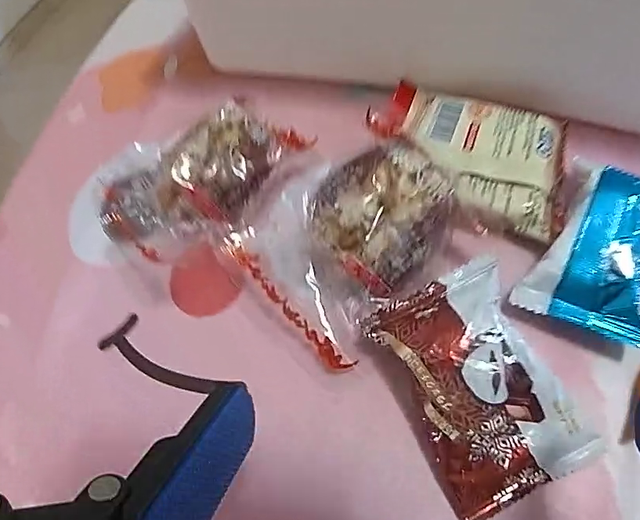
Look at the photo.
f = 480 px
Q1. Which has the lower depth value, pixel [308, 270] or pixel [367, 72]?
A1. Pixel [308, 270].

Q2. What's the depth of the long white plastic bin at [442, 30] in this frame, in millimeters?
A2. 182 millimeters.

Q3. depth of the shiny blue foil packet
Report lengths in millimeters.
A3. 146 millimeters.

